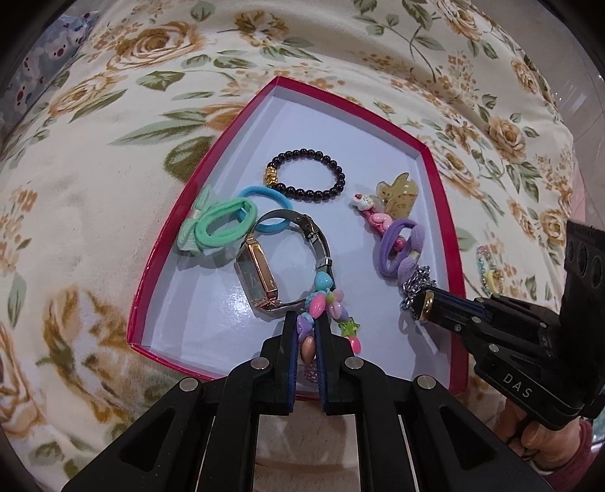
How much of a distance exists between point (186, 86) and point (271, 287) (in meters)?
0.294

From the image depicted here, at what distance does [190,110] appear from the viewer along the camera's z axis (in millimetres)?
177

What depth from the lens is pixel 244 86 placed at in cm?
23.3

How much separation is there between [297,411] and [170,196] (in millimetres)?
158

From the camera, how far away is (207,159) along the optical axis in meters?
0.128

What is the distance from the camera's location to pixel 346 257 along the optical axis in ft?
0.539

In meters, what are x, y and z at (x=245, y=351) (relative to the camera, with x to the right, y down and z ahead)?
(-0.033, 0.050, 0.117)

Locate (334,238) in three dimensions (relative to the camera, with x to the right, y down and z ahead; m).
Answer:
(0.020, -0.015, 0.167)

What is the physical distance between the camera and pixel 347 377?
0.075 meters

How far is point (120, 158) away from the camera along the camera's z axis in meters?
0.135

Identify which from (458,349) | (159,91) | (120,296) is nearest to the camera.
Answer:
(120,296)

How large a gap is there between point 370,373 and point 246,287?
0.268 ft

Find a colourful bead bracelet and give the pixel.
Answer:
(325, 303)

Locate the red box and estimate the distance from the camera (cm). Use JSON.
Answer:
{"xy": [442, 197], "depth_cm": 21.2}

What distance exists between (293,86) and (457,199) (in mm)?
253

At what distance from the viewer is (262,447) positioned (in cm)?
9.9

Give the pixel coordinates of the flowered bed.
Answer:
[95, 170]

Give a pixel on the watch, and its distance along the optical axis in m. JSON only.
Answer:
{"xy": [261, 280], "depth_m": 0.114}

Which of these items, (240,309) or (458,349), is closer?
(240,309)

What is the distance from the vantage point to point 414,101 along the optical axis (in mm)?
341
